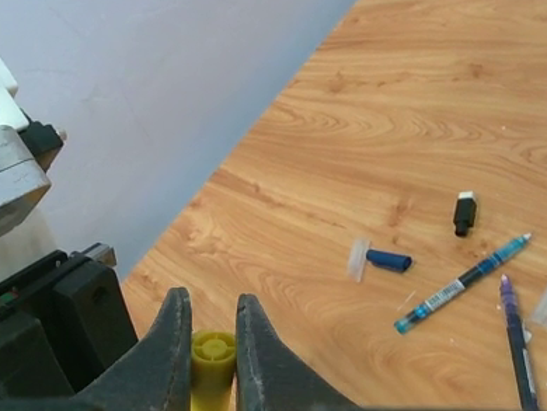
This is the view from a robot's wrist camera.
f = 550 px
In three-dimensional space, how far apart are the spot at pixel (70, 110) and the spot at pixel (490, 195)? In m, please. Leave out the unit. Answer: 0.511
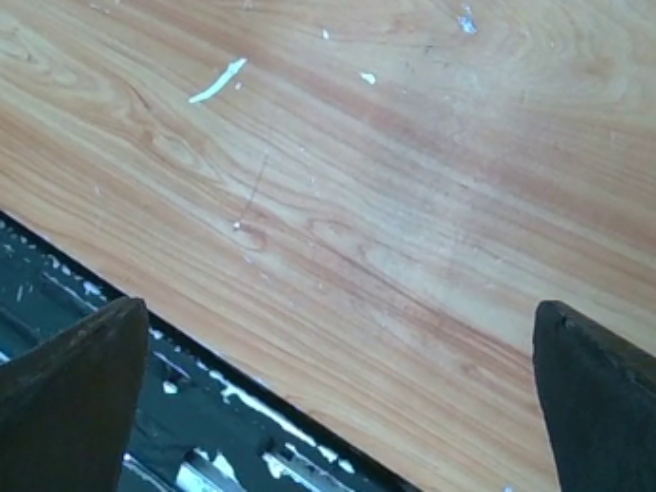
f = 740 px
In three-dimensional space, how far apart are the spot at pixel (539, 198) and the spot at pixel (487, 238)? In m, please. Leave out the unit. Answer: 0.024
